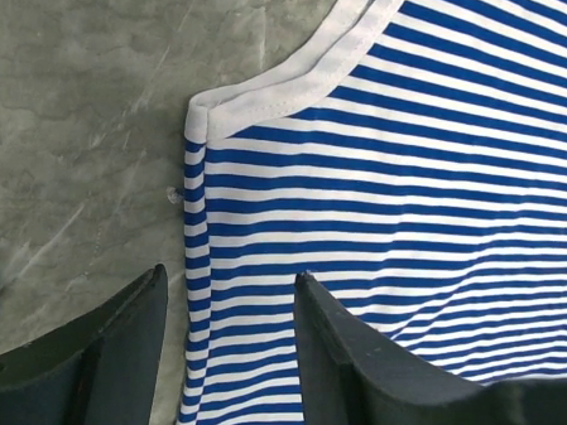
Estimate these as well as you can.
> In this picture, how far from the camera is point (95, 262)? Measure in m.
around 0.177 m
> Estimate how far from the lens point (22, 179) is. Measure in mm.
around 154 mm
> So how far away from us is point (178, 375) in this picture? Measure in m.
around 0.215 m
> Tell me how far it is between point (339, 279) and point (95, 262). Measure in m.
around 0.115 m
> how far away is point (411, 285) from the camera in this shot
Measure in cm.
around 26.9 cm
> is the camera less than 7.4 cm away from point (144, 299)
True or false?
false
